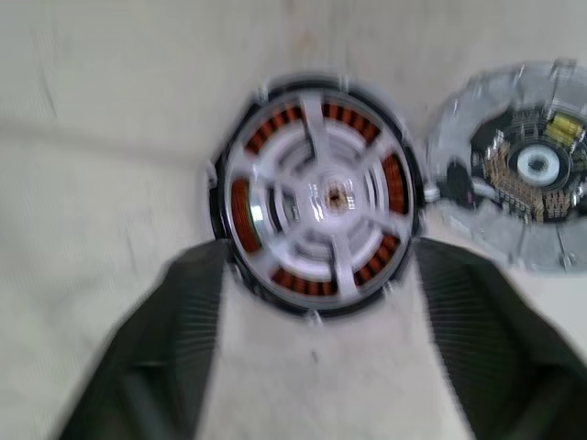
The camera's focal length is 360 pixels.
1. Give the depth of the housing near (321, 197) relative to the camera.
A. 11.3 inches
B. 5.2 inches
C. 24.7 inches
B
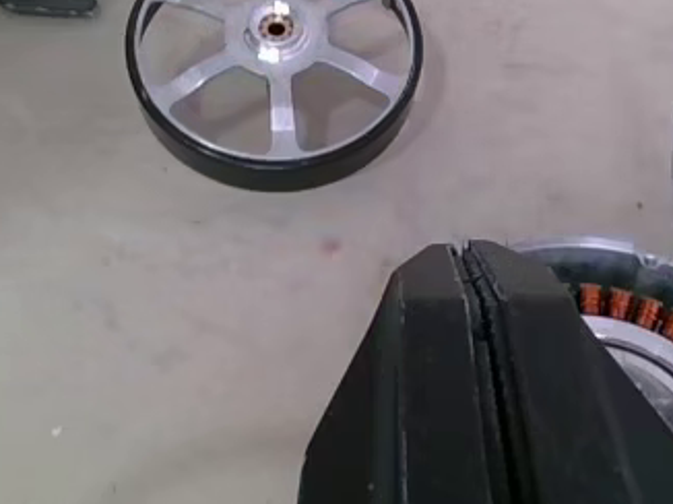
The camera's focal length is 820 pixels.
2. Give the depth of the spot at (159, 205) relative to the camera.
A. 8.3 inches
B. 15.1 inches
A
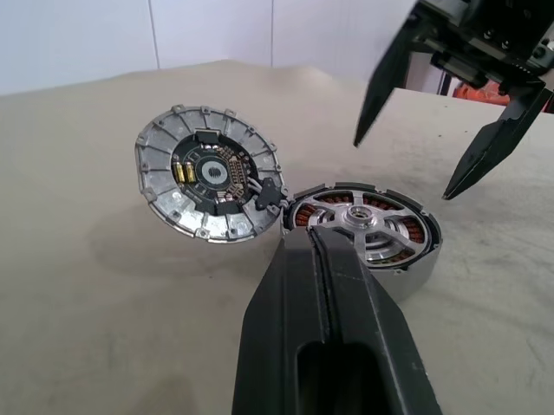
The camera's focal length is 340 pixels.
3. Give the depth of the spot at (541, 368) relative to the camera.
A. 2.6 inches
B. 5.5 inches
B
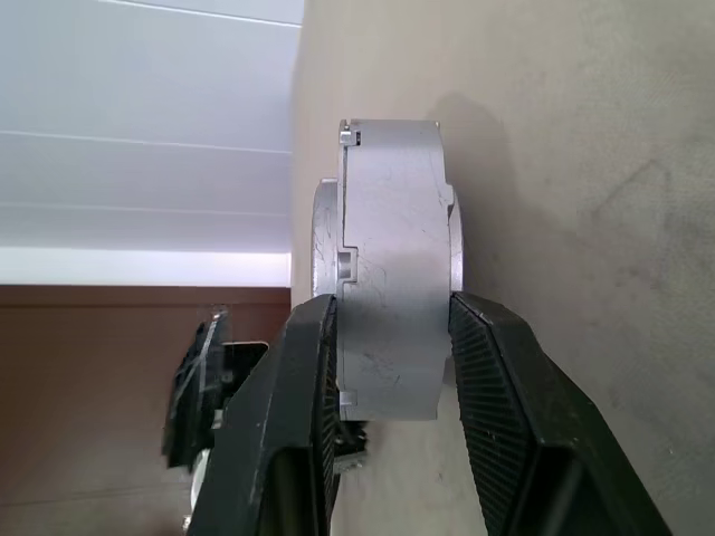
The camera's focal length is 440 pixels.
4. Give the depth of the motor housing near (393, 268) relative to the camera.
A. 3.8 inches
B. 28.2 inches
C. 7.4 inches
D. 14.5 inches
A
